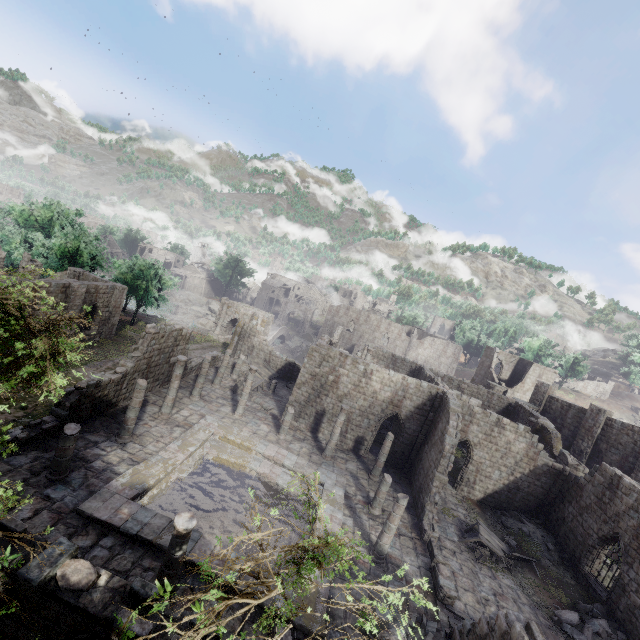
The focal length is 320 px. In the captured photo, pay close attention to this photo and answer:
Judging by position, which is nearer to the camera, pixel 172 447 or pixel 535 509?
pixel 172 447

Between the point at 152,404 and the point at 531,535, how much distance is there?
25897 mm

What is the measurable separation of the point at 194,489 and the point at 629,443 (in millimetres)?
33037

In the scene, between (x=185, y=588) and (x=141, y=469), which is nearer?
(x=185, y=588)

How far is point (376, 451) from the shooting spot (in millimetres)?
25969

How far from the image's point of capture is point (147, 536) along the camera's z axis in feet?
38.3

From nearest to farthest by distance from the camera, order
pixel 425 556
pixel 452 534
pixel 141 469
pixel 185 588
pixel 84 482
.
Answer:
pixel 185 588 < pixel 84 482 < pixel 141 469 < pixel 425 556 < pixel 452 534

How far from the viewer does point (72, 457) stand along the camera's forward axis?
1449 cm

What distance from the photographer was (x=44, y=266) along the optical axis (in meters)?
38.8

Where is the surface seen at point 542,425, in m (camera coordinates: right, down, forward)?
(18.37, 8.71, 26.42)

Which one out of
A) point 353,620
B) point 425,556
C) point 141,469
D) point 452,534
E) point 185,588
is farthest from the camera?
point 452,534

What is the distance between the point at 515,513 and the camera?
22109mm

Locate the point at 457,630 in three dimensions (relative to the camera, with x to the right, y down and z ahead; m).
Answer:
(4.97, 11.23, 11.58)

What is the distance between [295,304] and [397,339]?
24891mm

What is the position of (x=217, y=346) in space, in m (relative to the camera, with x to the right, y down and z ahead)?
(-13.75, 3.56, 42.94)

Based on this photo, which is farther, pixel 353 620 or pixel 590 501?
pixel 590 501

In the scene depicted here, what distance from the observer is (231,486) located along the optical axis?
1664 centimetres

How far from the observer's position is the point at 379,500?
18.1 meters

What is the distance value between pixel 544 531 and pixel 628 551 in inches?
209

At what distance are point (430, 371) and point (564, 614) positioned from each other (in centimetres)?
1785

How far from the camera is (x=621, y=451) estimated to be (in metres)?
26.3

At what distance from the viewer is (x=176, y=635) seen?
5414 millimetres

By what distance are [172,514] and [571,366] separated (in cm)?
9373
